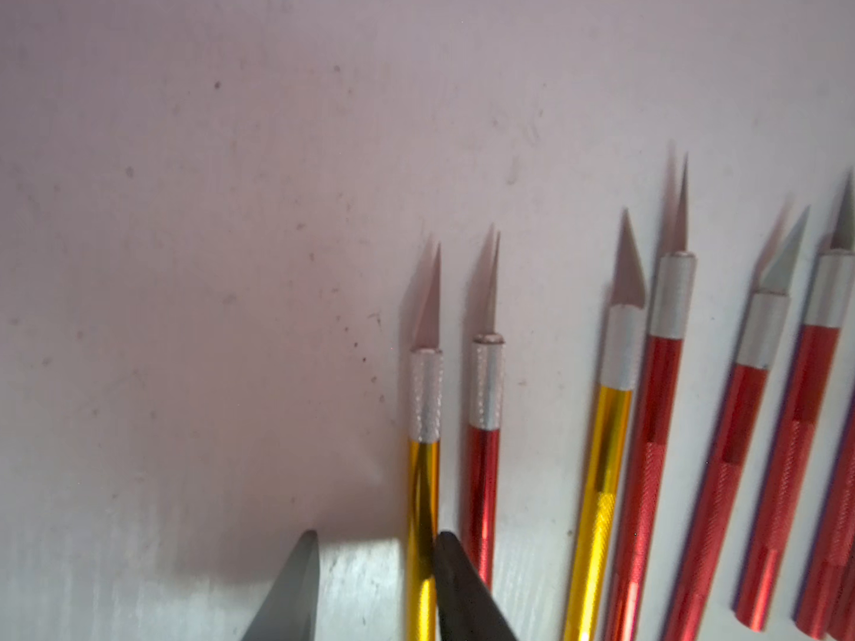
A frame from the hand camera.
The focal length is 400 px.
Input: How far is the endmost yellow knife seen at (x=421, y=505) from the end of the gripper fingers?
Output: 0.016 m
